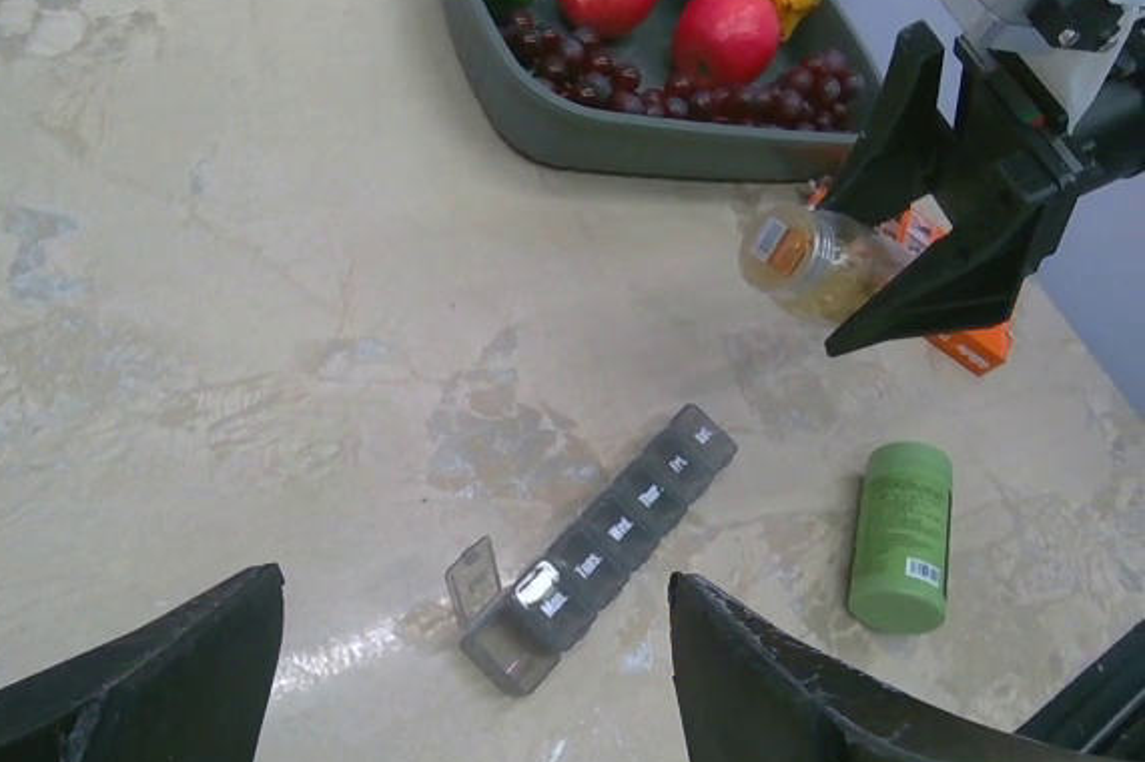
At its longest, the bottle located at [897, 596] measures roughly 0.113 meters.
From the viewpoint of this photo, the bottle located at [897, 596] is 0.421 meters away.
